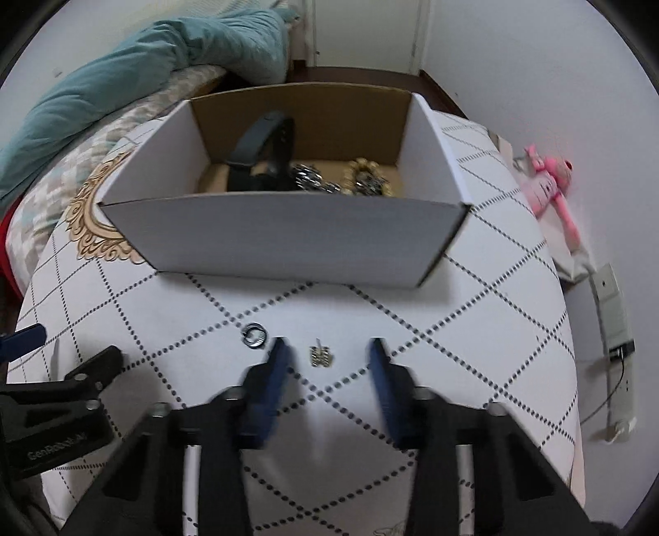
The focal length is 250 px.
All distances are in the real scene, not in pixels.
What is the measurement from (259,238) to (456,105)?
158.2 centimetres

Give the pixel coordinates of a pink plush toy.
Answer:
[552,186]

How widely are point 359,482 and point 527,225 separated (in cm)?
23.0

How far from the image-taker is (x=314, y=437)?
0.106 meters

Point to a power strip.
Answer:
(614, 313)

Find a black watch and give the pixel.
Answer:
(264, 153)

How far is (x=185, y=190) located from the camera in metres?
0.168

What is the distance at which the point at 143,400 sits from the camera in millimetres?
108

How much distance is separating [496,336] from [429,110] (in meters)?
0.143

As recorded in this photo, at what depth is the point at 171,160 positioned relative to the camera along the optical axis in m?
0.141

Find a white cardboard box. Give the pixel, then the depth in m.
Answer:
(284, 239), 0.109 m

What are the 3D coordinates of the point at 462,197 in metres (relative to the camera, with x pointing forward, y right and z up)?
(0.082, 0.051, 0.031)

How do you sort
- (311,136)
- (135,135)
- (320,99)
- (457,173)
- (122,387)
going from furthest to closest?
(135,135)
(311,136)
(320,99)
(122,387)
(457,173)

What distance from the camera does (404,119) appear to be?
0.503 ft

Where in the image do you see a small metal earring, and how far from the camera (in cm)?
(321,356), 12.5 cm

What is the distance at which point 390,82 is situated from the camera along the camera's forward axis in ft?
4.410

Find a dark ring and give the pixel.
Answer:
(255, 335)

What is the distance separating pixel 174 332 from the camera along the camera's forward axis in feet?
0.424

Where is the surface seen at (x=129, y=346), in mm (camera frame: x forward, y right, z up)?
(123, -128, -42)

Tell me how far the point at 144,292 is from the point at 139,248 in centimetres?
3.5

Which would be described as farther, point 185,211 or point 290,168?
point 290,168

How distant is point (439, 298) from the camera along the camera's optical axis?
0.140 metres

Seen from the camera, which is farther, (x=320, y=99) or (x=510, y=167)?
(x=510, y=167)
